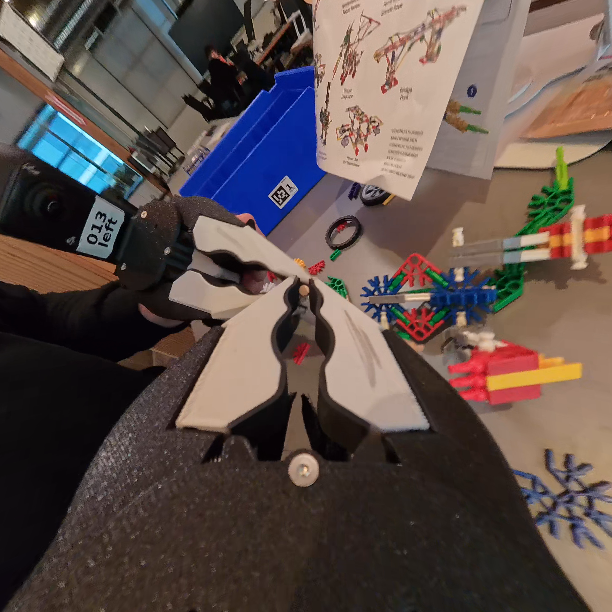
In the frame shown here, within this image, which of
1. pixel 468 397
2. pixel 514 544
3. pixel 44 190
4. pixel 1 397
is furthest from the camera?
pixel 1 397

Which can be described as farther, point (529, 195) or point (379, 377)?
point (529, 195)

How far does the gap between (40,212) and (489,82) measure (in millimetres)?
275

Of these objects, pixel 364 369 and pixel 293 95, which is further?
pixel 293 95

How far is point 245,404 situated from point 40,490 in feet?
0.715

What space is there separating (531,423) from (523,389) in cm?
5.9

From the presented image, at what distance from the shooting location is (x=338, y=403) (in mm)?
69

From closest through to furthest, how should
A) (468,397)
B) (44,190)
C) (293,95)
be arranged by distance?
(468,397) → (44,190) → (293,95)

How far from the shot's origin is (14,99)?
12.602 feet

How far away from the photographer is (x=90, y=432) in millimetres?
220

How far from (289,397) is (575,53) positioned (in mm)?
399

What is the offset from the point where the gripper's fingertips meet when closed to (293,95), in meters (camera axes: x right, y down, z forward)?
(-0.023, -0.353, 0.297)

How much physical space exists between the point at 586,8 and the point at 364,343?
0.421 meters

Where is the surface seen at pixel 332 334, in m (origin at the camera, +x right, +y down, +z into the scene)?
(0.010, 0.011, 0.095)

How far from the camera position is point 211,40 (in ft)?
15.115

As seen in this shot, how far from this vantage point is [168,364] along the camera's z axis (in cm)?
240.5

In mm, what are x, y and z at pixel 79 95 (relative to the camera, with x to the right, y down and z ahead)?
(-3996, -3726, 4537)

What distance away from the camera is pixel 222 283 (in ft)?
0.586

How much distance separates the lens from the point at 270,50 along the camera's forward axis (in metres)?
3.138

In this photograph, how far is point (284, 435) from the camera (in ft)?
0.764

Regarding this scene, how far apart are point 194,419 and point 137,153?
5.070 meters

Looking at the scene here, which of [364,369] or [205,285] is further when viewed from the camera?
[205,285]

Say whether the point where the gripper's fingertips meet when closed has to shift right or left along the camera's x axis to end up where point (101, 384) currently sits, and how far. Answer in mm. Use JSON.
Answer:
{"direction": "left", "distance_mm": 211}

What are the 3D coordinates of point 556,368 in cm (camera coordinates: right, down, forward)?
(10.3, 2.6, 10.6)

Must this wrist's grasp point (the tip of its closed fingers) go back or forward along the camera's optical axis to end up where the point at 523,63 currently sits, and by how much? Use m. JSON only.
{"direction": "forward", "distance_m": 0.099}

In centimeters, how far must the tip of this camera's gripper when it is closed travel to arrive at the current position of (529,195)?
19.3

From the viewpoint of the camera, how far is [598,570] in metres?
0.111
